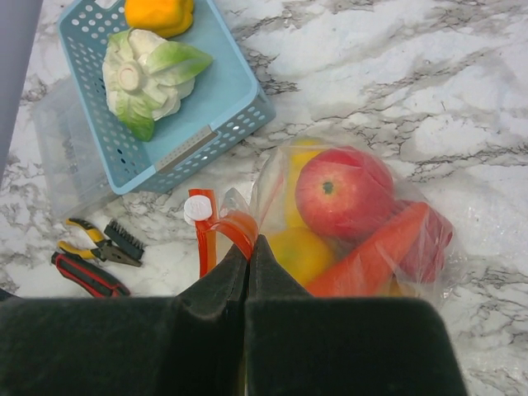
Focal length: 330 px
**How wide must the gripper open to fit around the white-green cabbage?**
approx. 10.7 cm

